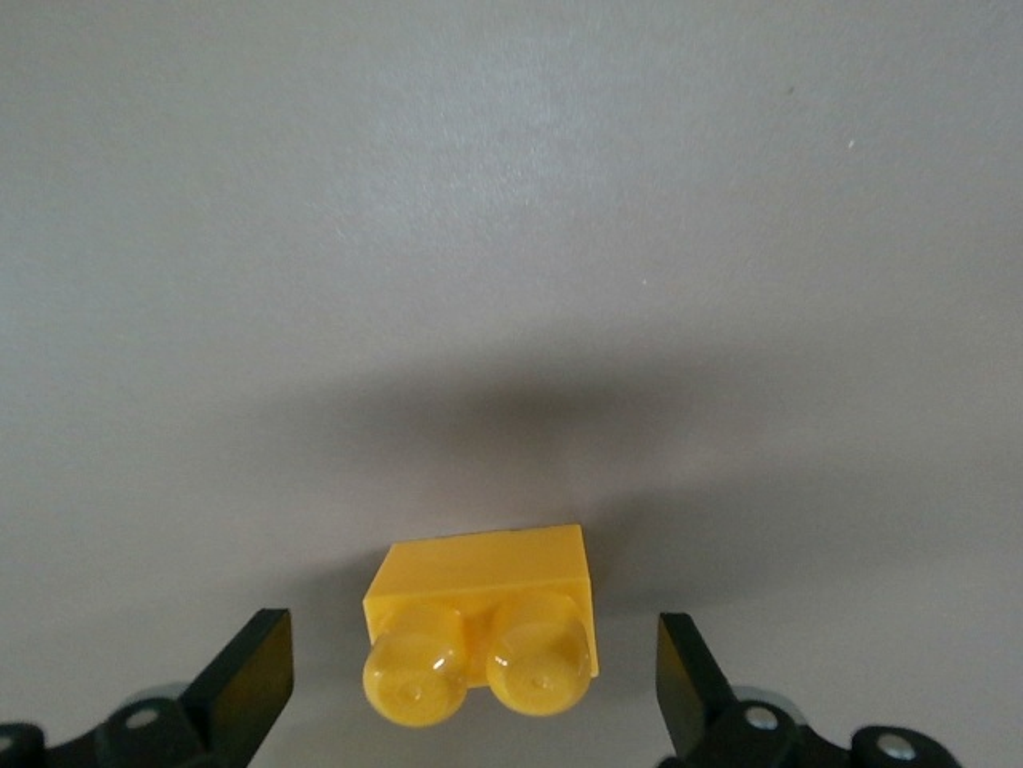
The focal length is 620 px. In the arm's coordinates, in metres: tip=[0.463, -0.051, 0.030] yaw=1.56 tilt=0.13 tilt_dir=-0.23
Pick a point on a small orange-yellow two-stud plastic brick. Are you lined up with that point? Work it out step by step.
Small orange-yellow two-stud plastic brick: at (477, 608)
Spot straight below the gripper: (479, 615)
Error right in the picture ≈ 0.000 m
Error up in the picture ≈ 0.001 m
Picture right, in the arm's axes = (cos(yaw), sin(yaw)) = (cos(1.56), sin(1.56)) = (0.011, 1.000)
Picture up, in the arm's axes = (-sin(yaw), cos(yaw)) = (-1.000, 0.011)
Move = error right × picture right + error up × picture up = 0.000 × (0.011, 1.000) + 0.001 × (-1.000, 0.011) = (-0.001, 0.000) m
New position = tip + move = (0.463, -0.051) + (-0.001, 0.000) = (0.462, -0.051) m
Distance to move = √((-0.001)² + 0.000²) = 0.001 m
Lined up (within 0.02 m)? 0.001 < 0.02, so yes
